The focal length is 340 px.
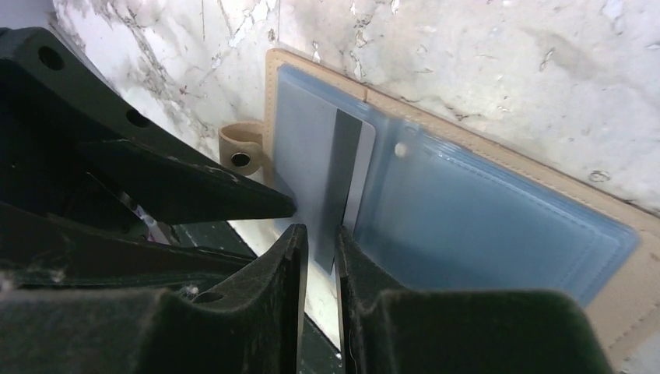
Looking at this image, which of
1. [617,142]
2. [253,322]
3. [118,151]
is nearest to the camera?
[253,322]

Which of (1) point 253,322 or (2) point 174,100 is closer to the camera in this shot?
(1) point 253,322

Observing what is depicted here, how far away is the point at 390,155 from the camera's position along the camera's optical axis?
0.407 feet

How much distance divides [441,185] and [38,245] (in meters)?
0.124

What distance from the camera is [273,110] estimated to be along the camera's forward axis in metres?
0.163

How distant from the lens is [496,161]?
99 millimetres

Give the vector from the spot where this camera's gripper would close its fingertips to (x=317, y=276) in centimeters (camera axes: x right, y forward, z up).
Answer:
(-0.3, 4.2, -3.1)

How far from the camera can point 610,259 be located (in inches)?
3.39

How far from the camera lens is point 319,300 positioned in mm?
197

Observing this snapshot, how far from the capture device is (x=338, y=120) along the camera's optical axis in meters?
0.136

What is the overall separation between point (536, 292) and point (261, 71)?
162mm

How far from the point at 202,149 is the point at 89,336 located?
232 mm

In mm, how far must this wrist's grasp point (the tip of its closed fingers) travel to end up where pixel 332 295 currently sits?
55

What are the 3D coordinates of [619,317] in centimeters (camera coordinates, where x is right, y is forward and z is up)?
(7.7, 9.0, -3.4)

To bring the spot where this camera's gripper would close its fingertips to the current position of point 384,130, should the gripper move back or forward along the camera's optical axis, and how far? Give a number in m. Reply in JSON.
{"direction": "back", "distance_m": 0.027}

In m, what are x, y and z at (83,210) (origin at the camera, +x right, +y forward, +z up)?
(-0.102, 0.138, -0.009)

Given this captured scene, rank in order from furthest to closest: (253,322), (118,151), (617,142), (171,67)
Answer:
(171,67)
(118,151)
(617,142)
(253,322)

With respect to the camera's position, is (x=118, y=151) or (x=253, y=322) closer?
(x=253, y=322)

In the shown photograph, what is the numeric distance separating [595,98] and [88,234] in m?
0.149

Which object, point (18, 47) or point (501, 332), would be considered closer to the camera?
point (501, 332)

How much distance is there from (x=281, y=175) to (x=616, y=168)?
0.132 meters

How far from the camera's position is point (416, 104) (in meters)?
0.114

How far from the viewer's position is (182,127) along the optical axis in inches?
10.35

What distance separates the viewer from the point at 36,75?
0.107 meters

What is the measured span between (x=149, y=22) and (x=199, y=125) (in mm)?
88

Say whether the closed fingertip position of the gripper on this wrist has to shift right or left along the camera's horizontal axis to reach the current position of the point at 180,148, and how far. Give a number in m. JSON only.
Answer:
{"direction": "left", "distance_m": 0.059}

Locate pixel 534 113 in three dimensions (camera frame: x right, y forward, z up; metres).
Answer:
(0.054, 0.090, 0.020)
